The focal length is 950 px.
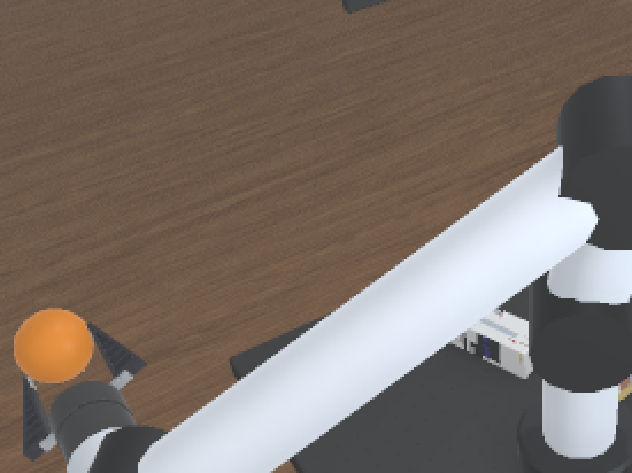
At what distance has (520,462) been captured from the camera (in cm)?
92.9

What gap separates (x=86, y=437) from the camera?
80.3cm

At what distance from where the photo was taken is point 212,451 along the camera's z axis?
2.351 feet

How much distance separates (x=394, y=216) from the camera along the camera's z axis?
98.94 inches
